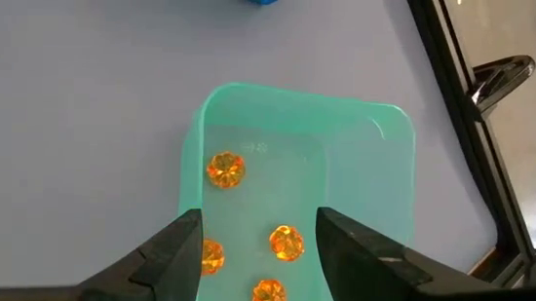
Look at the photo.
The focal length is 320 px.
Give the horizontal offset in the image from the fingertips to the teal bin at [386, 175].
Right: 3.2 inches
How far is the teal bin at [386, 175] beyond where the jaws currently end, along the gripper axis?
About 3.1 inches
